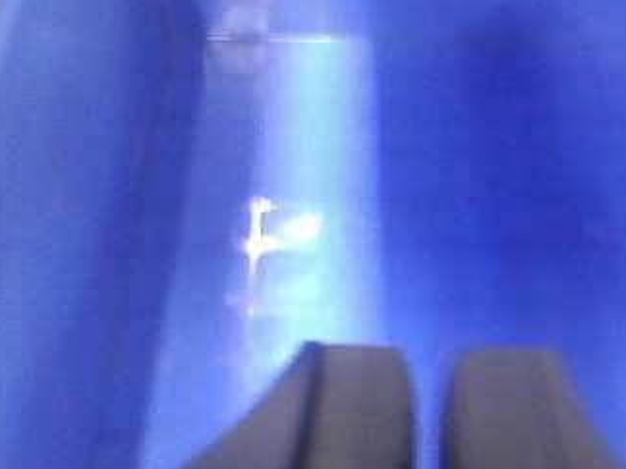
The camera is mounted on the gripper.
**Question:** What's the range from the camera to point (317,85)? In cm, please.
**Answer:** ~53.3 centimeters

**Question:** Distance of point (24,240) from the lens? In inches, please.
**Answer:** ~12.8 inches

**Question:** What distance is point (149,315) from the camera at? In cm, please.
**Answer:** ~43.7 centimeters

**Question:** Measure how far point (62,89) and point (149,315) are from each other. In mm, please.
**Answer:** ~119 millimeters

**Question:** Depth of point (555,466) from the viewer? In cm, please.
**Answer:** ~8.8 centimeters

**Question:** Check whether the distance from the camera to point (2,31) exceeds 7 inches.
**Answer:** yes

